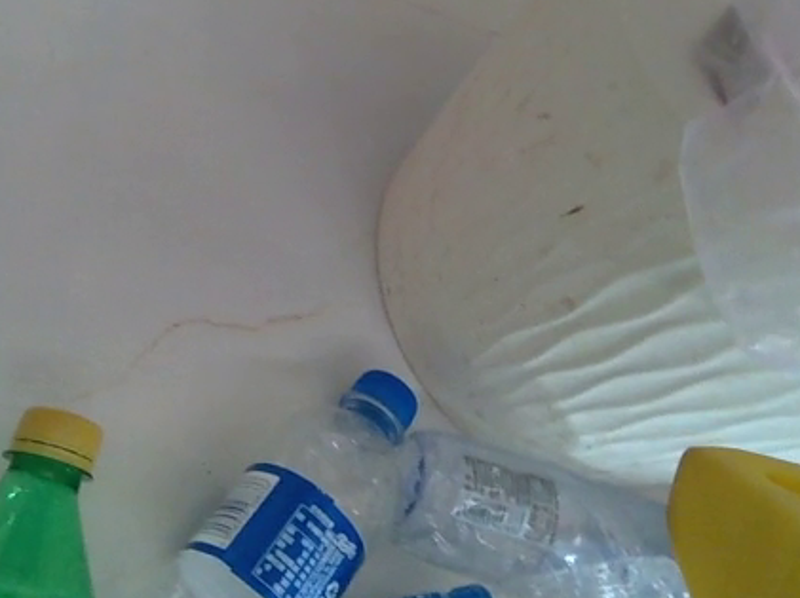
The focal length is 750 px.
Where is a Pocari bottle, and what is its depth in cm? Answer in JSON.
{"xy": [247, 597], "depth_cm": 23.7}
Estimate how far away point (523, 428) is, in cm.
27.5
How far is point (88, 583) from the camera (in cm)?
24.3
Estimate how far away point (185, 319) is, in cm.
33.7
